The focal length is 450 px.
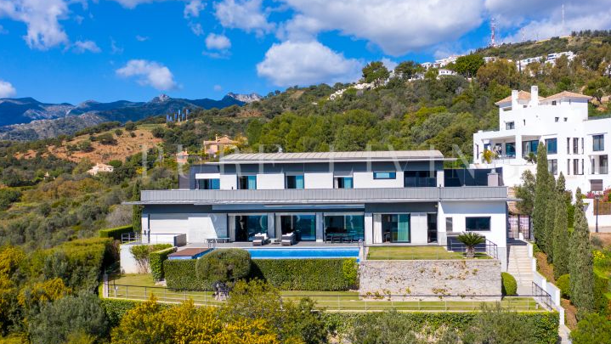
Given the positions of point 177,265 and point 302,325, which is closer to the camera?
point 302,325

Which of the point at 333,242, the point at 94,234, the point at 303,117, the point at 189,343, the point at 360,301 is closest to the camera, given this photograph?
the point at 189,343

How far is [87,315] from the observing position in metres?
19.6

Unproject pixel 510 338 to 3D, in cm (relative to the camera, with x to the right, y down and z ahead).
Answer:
(757, 615, 1617)

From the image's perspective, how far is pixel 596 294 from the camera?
67.1 ft

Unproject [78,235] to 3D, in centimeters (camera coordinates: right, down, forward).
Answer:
(-1854, 525, 3810)

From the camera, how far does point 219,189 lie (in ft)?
90.6

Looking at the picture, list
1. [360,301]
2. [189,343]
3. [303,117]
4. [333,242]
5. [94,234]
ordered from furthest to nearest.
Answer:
[303,117] > [94,234] > [333,242] > [360,301] > [189,343]

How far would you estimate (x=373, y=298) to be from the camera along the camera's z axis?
19963 mm

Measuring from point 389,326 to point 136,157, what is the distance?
221 feet

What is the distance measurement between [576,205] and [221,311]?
19441 mm

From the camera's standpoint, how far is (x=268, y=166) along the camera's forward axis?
94.6 feet

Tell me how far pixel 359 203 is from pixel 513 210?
13789 mm

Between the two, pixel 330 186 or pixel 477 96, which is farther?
pixel 477 96

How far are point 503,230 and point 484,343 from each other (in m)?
8.67

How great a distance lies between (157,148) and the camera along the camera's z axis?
78491mm

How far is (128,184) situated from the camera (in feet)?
190

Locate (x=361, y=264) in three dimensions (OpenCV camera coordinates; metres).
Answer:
(2.54, 4.17, 20.15)

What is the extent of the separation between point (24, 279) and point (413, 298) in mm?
19166

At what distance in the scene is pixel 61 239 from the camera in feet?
125

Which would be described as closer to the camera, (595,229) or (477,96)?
(595,229)

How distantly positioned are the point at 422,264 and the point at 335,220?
771cm

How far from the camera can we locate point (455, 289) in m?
19.7
